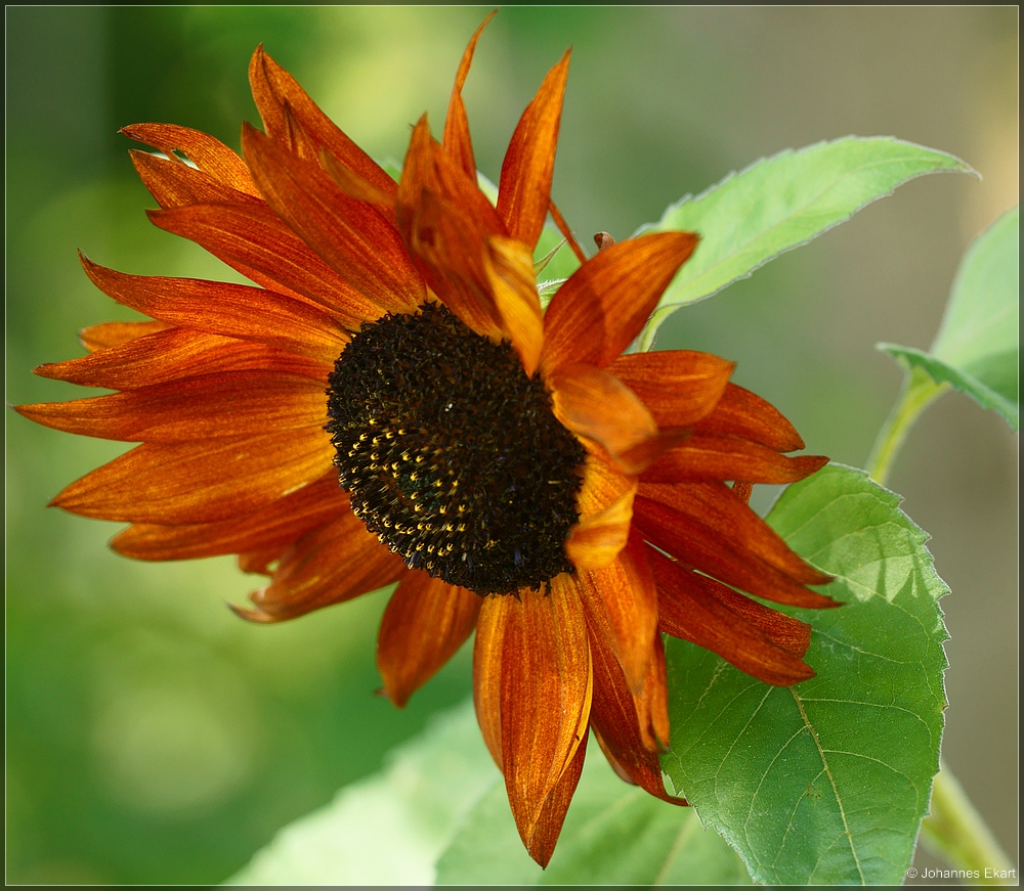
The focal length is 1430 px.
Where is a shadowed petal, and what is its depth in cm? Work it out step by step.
Location: (176, 359)
Edges: (35, 369), (332, 363)
Size in pixels = √((332 - 35)² + (369 - 363)²) = 297 px
True size ≈ 4.6 cm
Depth = focal length × true size / size in pixels = 1430 × 4.6 / 297 = 22.1 cm
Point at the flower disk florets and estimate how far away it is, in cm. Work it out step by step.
Location: (454, 453)
Edges: (364, 324), (544, 584)
Size in pixels = √((544 - 364)² + (584 - 324)²) = 316 px
True size ≈ 4.8 cm
Depth = focal length × true size / size in pixels = 1430 × 4.8 / 316 = 21.7 cm
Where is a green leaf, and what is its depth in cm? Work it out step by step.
Location: (784, 207)
Edges: (649, 323), (950, 154)
Size in pixels = √((950 - 649)² + (323 - 154)²) = 345 px
True size ≈ 5.6 cm
Depth = focal length × true size / size in pixels = 1430 × 5.6 / 345 = 23.2 cm
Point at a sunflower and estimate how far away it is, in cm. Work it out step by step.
Location: (441, 434)
Edges: (128, 133), (798, 679)
Size in pixels = √((798 - 128)² + (679 - 133)²) = 864 px
True size ≈ 12.8 cm
Depth = focal length × true size / size in pixels = 1430 × 12.8 / 864 = 21.2 cm
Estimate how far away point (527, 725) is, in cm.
21.8
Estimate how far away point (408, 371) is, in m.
0.218
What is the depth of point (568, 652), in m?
0.219
